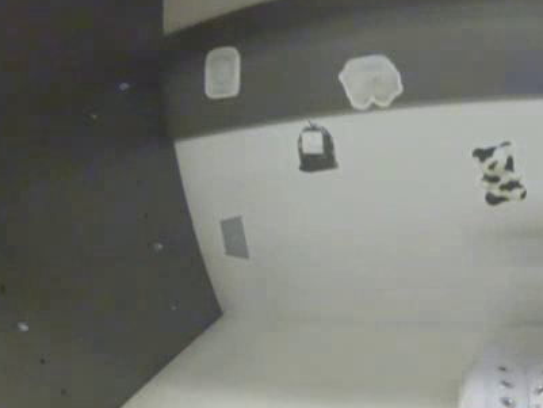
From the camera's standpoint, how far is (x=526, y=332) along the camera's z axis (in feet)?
0.974

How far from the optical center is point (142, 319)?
0.386 metres

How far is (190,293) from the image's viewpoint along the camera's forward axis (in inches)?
17.60

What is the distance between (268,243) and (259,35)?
0.215 meters

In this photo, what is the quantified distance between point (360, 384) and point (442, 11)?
1.074 ft

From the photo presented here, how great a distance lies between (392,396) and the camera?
0.910 ft

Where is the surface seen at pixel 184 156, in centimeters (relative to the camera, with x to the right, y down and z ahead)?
(-9.1, -5.3, 43.8)

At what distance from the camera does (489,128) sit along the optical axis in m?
0.286

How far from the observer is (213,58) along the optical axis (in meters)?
0.394

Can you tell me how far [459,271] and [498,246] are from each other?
0.139ft

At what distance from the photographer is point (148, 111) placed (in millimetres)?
415

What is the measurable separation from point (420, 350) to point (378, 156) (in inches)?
7.18

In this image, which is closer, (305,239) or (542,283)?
(542,283)

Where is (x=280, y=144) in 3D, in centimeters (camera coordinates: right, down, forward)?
(0.6, -5.8, 38.3)

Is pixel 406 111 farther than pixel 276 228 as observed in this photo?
No

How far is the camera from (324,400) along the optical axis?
0.296 m

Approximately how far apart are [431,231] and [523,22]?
0.658 ft

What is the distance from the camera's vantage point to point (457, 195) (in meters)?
0.313

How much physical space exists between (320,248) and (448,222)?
122mm

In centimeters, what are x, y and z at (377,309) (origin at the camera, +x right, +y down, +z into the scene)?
(9.3, 10.9, 37.9)

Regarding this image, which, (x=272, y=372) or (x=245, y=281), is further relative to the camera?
(x=245, y=281)
